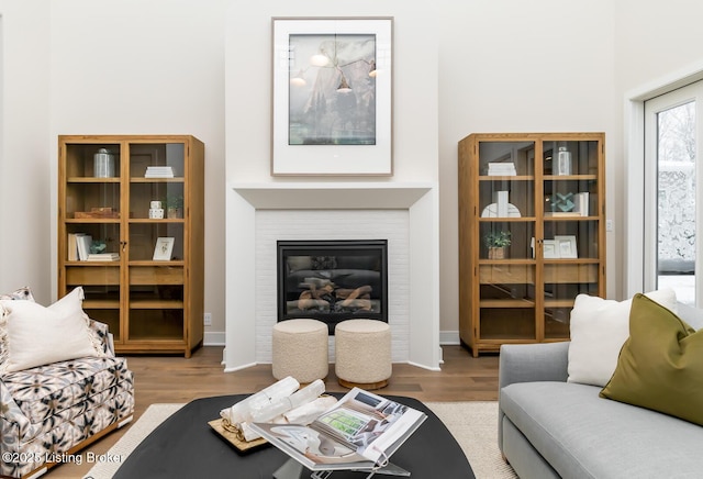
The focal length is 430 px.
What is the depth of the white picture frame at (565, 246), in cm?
377.3
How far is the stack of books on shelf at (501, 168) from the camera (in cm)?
373.4
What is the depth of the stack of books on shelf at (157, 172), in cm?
373.2
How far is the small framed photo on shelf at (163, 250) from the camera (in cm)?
374.6
